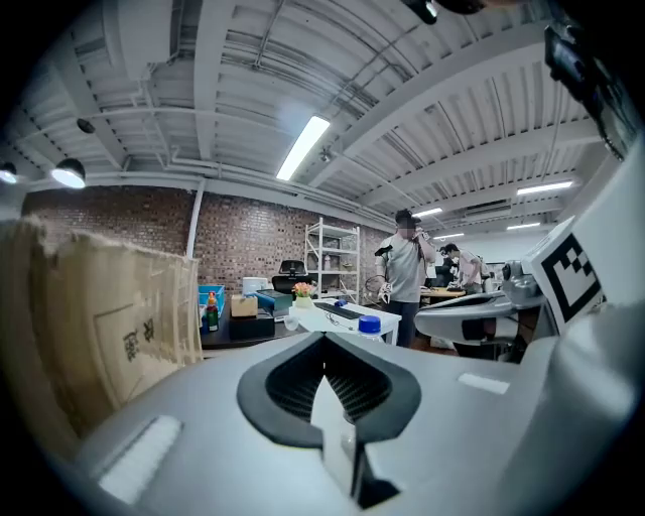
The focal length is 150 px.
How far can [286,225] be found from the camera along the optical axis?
306.0cm

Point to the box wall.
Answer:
[92,324]

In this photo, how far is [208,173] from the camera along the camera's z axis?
1.99 meters

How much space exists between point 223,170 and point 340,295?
3064 mm

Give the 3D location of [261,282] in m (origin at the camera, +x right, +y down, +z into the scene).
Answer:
(-0.453, 0.191, 1.094)

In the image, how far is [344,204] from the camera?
353.1 centimetres

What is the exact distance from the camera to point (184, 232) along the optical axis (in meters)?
2.03

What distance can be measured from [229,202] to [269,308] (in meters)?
2.49

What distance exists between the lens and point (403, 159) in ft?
7.44

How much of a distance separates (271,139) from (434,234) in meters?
6.15

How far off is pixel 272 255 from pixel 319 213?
150.9 centimetres

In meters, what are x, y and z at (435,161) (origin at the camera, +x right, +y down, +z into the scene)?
(2.082, -1.750, 2.124)

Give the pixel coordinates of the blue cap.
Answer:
(370, 326)

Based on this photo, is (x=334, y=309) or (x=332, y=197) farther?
(x=332, y=197)

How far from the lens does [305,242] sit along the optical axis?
10.538 ft

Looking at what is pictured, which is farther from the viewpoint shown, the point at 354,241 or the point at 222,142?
the point at 354,241

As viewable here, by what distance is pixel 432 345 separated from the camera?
1703 mm

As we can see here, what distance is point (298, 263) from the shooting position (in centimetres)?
191.8

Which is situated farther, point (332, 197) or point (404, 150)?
point (332, 197)
